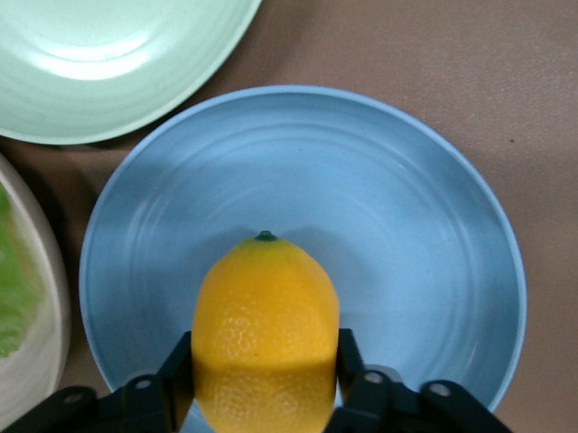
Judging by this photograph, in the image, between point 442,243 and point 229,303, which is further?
point 442,243

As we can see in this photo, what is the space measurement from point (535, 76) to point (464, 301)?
10.2cm

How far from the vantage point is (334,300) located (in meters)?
0.138

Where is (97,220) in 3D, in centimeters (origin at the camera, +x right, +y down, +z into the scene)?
(-8.6, 0.1, 15.3)

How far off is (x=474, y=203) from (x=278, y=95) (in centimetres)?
8.9

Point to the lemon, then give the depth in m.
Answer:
[266,328], 0.120 m

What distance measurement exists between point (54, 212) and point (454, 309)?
20.5 cm

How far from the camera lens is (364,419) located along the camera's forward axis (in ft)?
0.286

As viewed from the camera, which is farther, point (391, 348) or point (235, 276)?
point (391, 348)

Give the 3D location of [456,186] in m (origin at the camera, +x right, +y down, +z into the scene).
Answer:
(0.066, -0.013, 0.140)

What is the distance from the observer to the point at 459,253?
0.150 metres

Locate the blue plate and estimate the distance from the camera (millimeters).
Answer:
(406, 225), 154 millimeters

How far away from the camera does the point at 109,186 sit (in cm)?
14.9

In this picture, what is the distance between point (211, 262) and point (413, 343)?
0.104m

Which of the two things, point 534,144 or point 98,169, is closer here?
point 534,144

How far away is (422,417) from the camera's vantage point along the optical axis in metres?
0.101

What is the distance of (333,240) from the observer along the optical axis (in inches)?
6.37

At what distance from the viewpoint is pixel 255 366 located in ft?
0.385

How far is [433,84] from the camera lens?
0.500ft
